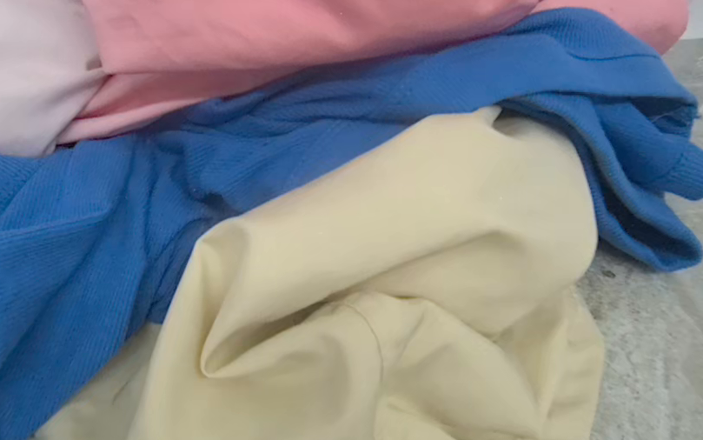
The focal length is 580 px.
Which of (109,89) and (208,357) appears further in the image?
(109,89)

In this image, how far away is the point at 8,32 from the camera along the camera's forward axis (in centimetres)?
20.8

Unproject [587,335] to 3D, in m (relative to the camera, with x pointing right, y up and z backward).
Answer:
(0.086, -0.041, -0.245)

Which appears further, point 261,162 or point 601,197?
point 601,197

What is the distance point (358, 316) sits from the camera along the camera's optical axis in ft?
0.573

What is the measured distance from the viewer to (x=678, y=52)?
458 mm

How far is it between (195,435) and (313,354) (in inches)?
1.61

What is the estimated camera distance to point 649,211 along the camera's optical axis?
0.264 m

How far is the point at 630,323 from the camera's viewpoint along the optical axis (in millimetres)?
263

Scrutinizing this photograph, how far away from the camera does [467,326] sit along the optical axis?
201mm

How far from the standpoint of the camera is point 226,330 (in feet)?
0.559

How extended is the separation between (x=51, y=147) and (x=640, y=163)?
0.806 feet

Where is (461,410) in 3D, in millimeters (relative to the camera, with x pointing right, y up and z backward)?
(33, -58, -201)

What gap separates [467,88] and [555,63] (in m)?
0.042

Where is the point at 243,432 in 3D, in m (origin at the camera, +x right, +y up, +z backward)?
(-0.033, -0.059, -0.170)

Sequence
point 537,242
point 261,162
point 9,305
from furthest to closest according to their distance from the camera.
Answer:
1. point 261,162
2. point 537,242
3. point 9,305

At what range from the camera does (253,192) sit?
21.9 centimetres

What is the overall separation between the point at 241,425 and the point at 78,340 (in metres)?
0.067

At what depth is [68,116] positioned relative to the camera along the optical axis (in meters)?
0.218

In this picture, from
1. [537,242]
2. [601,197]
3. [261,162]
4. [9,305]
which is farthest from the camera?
[601,197]

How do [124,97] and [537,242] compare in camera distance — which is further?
[124,97]

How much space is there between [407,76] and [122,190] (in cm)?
11.1

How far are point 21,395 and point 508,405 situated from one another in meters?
0.163
